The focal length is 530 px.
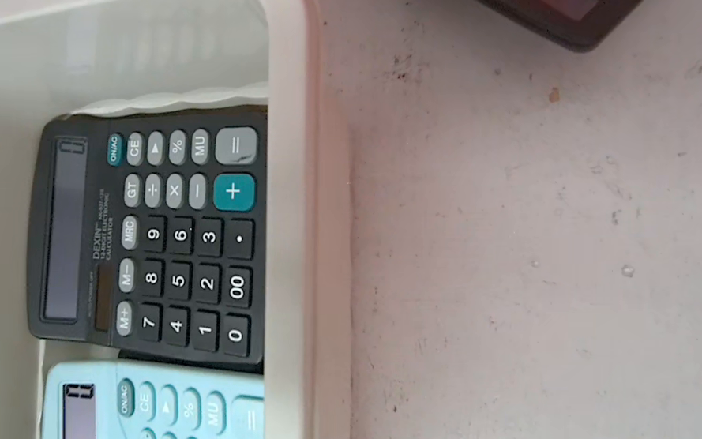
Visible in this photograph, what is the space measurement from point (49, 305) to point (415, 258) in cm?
20.1

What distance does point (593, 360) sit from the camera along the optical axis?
262 millimetres

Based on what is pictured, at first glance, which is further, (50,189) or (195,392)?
(50,189)

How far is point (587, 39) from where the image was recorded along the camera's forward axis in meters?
0.228

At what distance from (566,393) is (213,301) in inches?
6.41

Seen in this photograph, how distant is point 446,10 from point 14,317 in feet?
0.913

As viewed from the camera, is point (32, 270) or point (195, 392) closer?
point (195, 392)

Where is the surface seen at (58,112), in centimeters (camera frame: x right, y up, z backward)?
(-16.8, 5.7, -27.4)

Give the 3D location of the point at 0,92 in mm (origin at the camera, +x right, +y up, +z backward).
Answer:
(-178, 60, -236)

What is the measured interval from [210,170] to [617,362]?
0.198 metres

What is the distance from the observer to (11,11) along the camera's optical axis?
0.174 meters

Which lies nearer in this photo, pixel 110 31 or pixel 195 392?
pixel 110 31

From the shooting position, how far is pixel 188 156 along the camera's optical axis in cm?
26.4

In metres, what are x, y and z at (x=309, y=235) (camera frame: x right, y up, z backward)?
(-0.012, -0.004, -0.143)

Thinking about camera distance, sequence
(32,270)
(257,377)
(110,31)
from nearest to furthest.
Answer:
1. (110,31)
2. (257,377)
3. (32,270)

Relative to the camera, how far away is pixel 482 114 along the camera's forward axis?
0.904ft

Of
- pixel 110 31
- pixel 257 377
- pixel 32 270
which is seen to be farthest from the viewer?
pixel 32 270

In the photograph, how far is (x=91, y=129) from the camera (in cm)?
27.5

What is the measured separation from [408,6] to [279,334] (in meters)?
0.201

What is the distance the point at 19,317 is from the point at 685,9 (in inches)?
13.86

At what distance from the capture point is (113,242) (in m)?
0.271

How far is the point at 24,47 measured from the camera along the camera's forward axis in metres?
0.200

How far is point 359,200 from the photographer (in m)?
0.289
